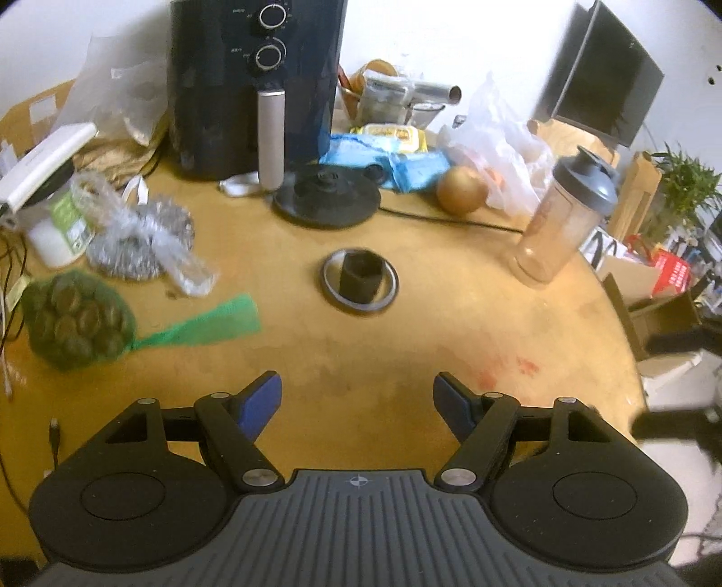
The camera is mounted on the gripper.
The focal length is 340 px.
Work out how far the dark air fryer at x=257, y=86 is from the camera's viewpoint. Its depth is about 29.9 centimeters.
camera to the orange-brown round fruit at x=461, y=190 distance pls Approximately 40.8 centimeters.
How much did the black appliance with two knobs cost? Can't tell from the photo.
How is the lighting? The scene is brightly lit, with a pale wall behind the table.
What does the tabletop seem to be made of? It seems to be made of wood or a wood-look material.
